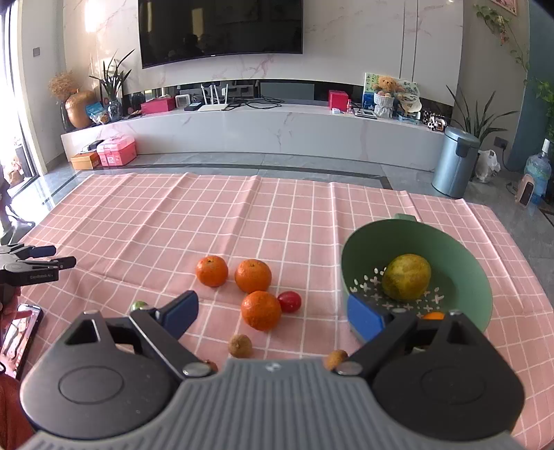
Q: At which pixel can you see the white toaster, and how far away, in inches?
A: This image doesn't seem to have a white toaster in it.
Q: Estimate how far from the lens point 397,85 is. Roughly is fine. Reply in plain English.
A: The depth is 56 inches.
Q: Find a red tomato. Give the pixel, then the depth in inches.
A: 289,301, 12 inches
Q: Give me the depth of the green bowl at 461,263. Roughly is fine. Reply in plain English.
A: 11 inches from the camera.
